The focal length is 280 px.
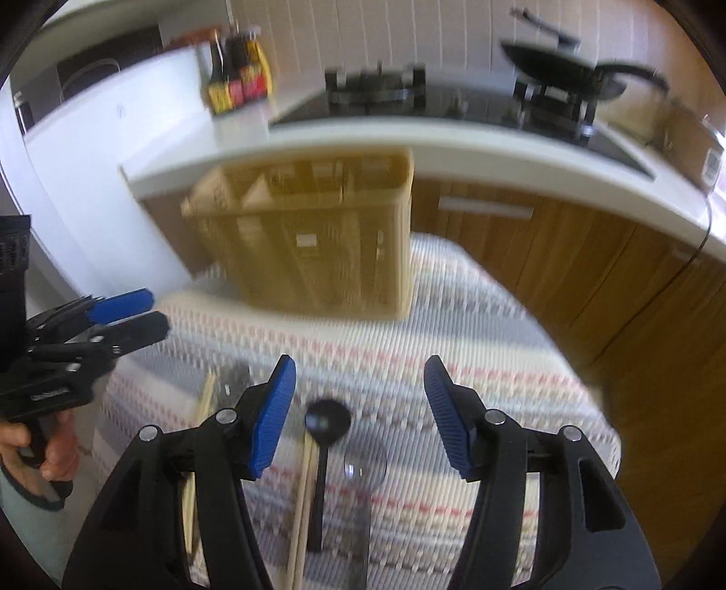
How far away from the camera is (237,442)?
6.5 centimetres

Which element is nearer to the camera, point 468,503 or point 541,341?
point 468,503

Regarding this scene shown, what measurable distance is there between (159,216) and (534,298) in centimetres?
84.0

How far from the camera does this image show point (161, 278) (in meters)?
0.571

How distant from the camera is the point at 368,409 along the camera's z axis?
22.6cm

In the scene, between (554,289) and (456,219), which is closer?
(456,219)

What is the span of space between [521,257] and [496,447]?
44.4 cm

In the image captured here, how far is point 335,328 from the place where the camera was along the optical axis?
10.96 inches

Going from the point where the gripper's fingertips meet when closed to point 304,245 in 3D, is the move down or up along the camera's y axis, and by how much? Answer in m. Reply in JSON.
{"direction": "up", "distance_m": 0.073}

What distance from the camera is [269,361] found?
26.5 centimetres

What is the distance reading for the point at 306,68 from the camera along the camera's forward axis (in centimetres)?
66.7

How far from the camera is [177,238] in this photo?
21.91 inches

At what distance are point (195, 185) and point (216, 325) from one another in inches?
11.07

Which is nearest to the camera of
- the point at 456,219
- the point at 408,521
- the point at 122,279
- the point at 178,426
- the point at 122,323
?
the point at 122,323

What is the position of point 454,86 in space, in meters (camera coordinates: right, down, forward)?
(0.242, -0.547, 0.549)

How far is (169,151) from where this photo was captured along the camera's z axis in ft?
1.536

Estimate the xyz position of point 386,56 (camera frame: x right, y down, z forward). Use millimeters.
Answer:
(74, -714, 606)

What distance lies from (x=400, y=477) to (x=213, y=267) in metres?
0.350

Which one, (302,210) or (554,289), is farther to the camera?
(554,289)

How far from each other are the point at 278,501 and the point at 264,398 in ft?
0.575

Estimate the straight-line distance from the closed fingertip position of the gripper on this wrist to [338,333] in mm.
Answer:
148

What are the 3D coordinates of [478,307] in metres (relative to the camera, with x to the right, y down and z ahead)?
(0.119, 0.012, 0.268)

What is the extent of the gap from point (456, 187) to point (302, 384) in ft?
1.005

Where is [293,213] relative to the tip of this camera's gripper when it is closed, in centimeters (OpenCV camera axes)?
(-4.6, -9.0, 4.2)

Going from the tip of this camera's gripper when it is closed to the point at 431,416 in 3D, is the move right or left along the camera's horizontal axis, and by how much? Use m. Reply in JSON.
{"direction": "right", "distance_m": 0.057}

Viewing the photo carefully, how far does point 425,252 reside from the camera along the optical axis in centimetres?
32.6

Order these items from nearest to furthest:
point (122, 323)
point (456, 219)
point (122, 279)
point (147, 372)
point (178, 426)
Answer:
point (122, 323), point (178, 426), point (147, 372), point (456, 219), point (122, 279)
